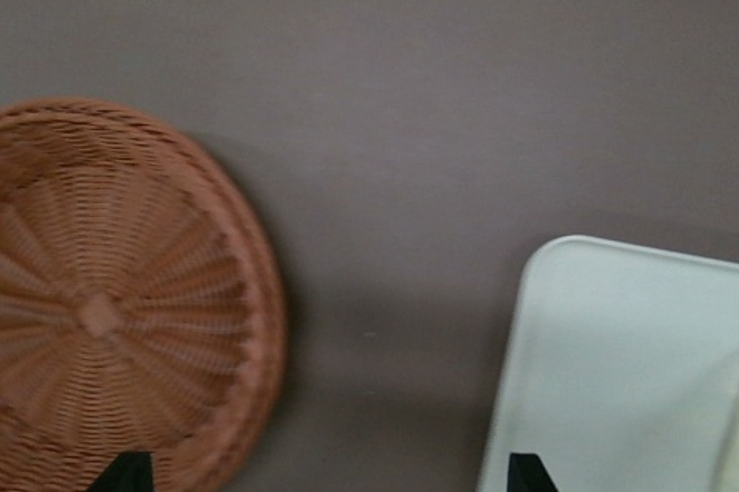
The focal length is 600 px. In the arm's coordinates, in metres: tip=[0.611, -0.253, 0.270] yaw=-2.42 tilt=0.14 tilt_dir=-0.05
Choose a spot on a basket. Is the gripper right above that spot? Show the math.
Basket: pixel (84, 309)
Going straight down, the gripper lands at: (400, 315)
Gap right in the picture: about -0.231 m
Gap up in the picture: about 0.006 m
Picture right, in the arm's axes = (cos(yaw), sin(yaw)) = (cos(-2.42), sin(-2.42)) = (-0.751, -0.661)
Picture up, in the arm's axes = (-sin(yaw), cos(yaw)) = (0.661, -0.751)
Move = gap right * picture right + gap up * picture up = -0.231 * (-0.751, -0.661) + 0.006 * (0.661, -0.751) = (0.177, 0.148) m
Target = tip + move = (0.611, -0.253) + (0.177, 0.148) = (0.788, -0.105) m
Distance to move = sqrt(0.177^2 + 0.148^2) = 0.231 m
Lined up (within 0.02 m)? 0.231 >= 0.02, so no
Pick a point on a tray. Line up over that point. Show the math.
Tray: pixel (632, 337)
Going straight down, the gripper lands at: (400, 315)
Gap right in the picture: about 0.161 m
Gap up in the picture: about -0.015 m
Picture right, in the arm's axes = (cos(yaw), sin(yaw)) = (cos(-2.42), sin(-2.42)) = (-0.751, -0.661)
Picture up, in the arm's axes = (-sin(yaw), cos(yaw)) = (0.661, -0.751)
Move = gap right * picture right + gap up * picture up = 0.161 * (-0.751, -0.661) + (-0.015) * (0.661, -0.751) = (-0.131, -0.095) m
Target = tip + move = (0.611, -0.253) + (-0.131, -0.095) = (0.480, -0.348) m
Distance to move = sqrt((-0.131)^2 + (-0.095)^2) = 0.162 m
Already lined up (within 0.02 m)? 0.162 >= 0.02, so no
